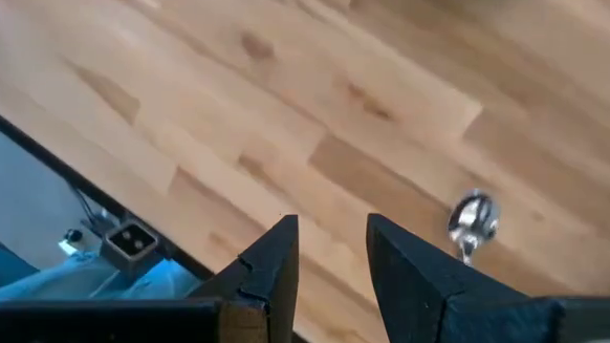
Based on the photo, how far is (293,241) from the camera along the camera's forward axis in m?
0.09

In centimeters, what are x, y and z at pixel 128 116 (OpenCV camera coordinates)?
(-20.2, -6.2, 38.7)

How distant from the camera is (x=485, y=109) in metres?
0.29

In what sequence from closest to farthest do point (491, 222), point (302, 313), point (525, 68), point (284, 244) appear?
point (284, 244), point (525, 68), point (491, 222), point (302, 313)

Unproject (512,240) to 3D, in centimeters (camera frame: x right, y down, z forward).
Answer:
(19.0, 6.4, 31.2)

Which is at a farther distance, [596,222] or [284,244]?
[596,222]

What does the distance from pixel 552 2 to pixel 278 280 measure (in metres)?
0.31

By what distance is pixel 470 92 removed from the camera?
0.29m

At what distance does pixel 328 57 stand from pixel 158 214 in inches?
10.81

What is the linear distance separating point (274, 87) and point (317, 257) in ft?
0.61

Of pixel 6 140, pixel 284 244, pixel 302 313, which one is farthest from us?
pixel 6 140

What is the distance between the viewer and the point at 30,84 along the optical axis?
1.355ft

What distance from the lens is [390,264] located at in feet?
0.28

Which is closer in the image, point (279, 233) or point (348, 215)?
point (279, 233)

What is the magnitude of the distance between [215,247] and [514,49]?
1.175ft

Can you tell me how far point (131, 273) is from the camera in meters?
0.38

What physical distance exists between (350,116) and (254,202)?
0.14 meters

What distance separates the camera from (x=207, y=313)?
0.112ft

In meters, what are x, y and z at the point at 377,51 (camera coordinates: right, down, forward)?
(0.064, -0.105, 0.299)

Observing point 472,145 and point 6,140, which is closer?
point 472,145

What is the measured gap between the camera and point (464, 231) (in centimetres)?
31.2

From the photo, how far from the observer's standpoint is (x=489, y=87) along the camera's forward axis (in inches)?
11.14

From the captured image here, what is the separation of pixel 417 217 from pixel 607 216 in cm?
15.3
